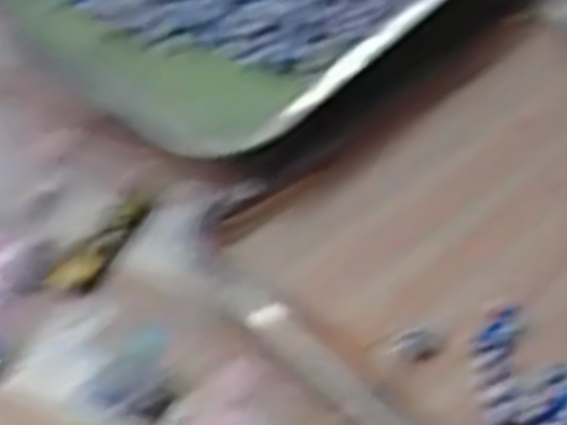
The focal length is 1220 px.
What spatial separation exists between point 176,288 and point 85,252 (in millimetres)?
54

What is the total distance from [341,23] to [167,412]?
259 millimetres

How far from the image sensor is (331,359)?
0.583m

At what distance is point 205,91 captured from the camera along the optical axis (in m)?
0.704

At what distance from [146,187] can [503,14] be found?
9.36 inches

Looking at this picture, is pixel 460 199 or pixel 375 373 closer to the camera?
pixel 375 373

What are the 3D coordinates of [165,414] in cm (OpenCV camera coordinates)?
(-5.7, 9.9, 59.8)

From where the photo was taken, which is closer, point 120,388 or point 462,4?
point 120,388

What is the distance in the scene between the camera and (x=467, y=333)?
1.993ft

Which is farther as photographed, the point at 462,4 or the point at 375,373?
the point at 462,4

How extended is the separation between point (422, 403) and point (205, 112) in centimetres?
22.1

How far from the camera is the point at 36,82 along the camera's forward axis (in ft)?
2.419

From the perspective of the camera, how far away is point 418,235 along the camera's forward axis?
2.143 feet

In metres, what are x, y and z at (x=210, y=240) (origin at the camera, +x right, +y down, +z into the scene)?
(-0.038, 0.015, 0.648)

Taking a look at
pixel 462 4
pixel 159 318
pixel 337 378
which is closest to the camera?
pixel 337 378

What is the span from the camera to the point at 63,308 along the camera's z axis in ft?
2.094

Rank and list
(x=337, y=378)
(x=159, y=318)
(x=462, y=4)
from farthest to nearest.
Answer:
(x=462, y=4)
(x=159, y=318)
(x=337, y=378)

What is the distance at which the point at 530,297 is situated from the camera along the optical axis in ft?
2.027

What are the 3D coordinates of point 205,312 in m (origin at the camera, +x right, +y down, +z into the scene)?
(-0.040, 0.052, 0.633)

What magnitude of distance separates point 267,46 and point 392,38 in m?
0.078

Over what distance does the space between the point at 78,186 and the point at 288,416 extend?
195 mm

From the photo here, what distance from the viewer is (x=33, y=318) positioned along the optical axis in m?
0.631

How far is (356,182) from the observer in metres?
0.672
